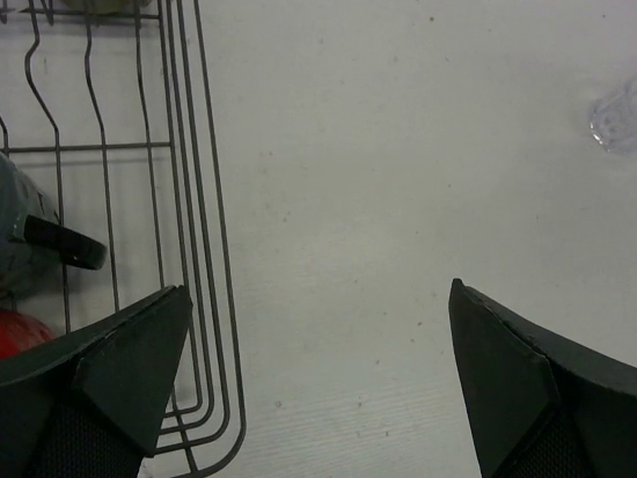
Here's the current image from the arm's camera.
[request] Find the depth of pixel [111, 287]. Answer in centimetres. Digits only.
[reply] 32.8
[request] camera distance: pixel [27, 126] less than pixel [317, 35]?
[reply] yes
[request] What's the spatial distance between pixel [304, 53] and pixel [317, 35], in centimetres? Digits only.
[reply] 2.6
